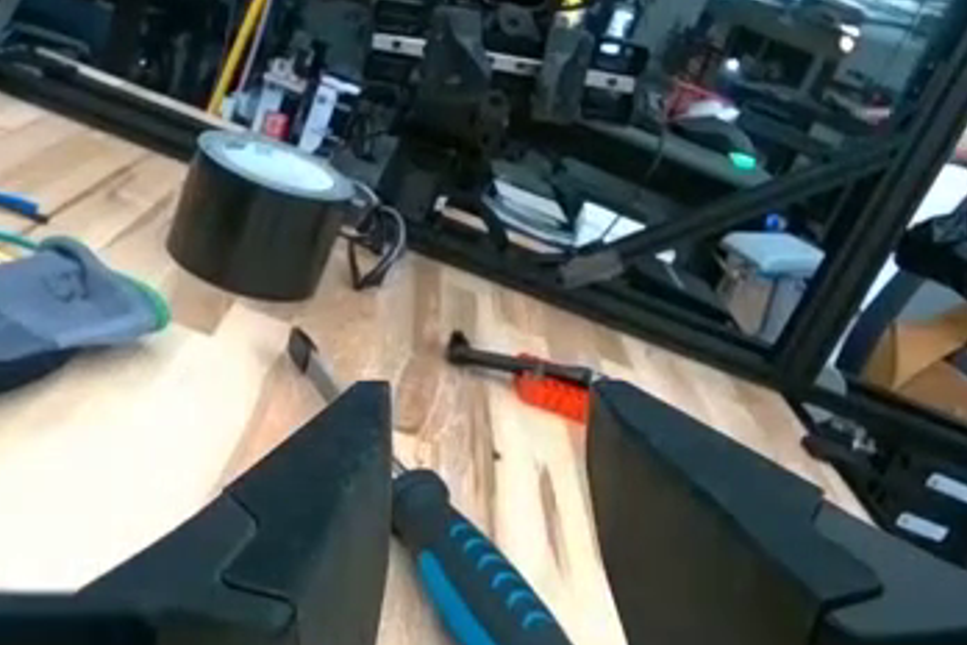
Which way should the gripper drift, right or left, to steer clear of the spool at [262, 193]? right
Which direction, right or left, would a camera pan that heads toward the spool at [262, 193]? left
